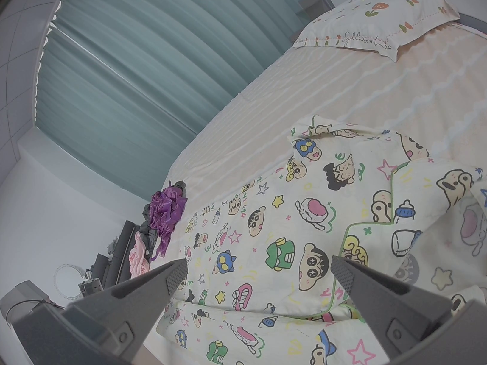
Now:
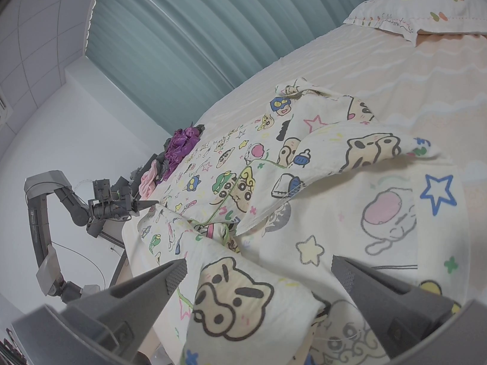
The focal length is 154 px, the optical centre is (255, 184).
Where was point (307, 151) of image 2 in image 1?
[407, 202]
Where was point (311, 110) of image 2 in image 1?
[376, 155]
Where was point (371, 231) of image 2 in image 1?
[469, 241]
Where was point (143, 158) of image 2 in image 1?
[116, 228]
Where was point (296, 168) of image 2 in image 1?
[406, 222]
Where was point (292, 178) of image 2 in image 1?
[414, 233]
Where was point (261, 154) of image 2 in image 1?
[324, 211]
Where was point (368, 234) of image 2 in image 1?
[469, 244]
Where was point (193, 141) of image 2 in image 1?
[180, 203]
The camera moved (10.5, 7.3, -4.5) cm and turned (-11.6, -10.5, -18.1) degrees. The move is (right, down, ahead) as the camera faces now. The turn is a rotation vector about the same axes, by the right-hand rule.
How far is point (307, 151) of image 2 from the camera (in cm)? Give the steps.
In image 1: (407, 202)
Lens distortion: too large to triangulate
Depth ~ 13.1 cm
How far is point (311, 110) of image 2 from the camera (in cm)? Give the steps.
In image 1: (376, 155)
Lens distortion: too large to triangulate
Depth ~ 15.7 cm
